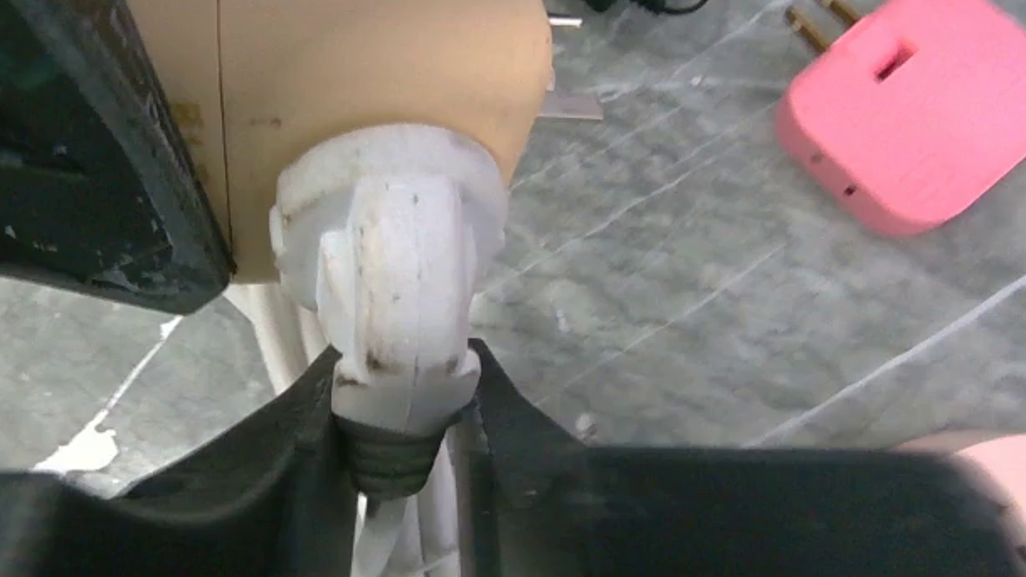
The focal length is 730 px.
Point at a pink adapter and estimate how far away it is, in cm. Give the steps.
Position in the image: (936, 93)
Opposite edges: (815, 179), (991, 3)
Size in the image = √((991 - 815)² + (179 - 3)²) = 249 px
Physical size ≈ 6.8 cm
Distance from the camera = focal length · physical size / size in the image = 730 · 6.8 / 249 = 19.9 cm
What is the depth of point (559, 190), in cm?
22.0
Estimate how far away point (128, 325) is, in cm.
22.5
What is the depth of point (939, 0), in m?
0.204
